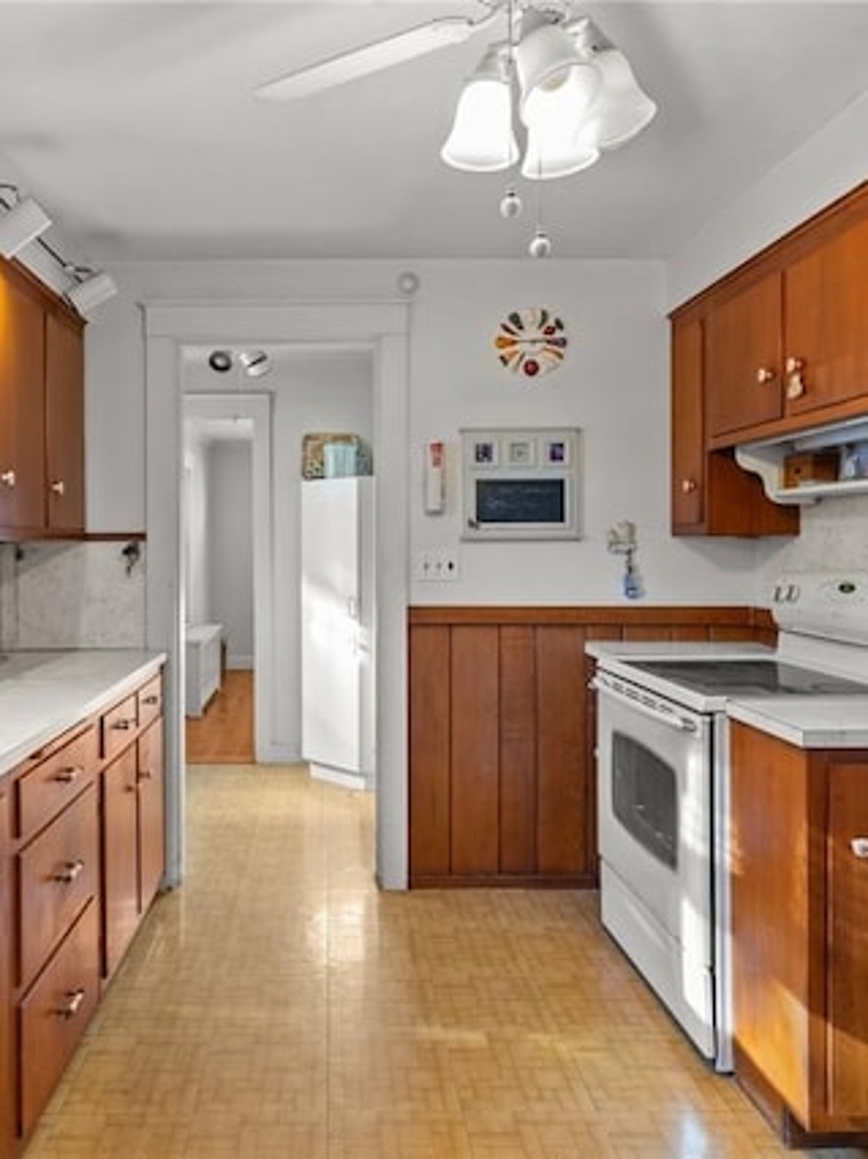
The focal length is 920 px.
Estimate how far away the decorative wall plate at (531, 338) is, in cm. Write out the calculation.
Opposite edges: (492, 343), (569, 343)
Real span ≈ 28.8 cm
Span in the image = 569 − 492 = 77 px
Depth = focal length × real span / span in the image = 920 × 28.8 / 77 = 344.1 cm
